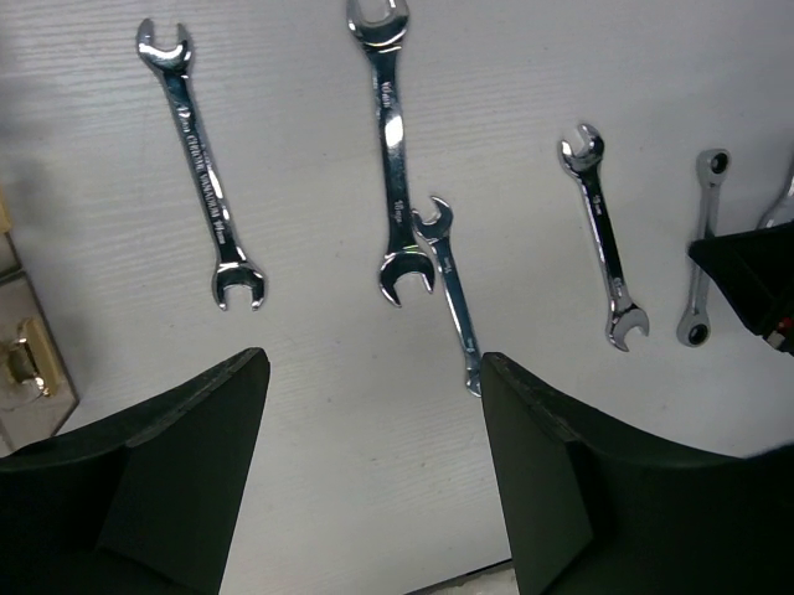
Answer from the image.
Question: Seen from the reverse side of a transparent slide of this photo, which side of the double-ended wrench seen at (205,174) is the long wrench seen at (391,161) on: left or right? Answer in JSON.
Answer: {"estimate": "left"}

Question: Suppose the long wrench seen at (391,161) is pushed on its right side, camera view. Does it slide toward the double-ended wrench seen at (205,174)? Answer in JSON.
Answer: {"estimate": "yes"}

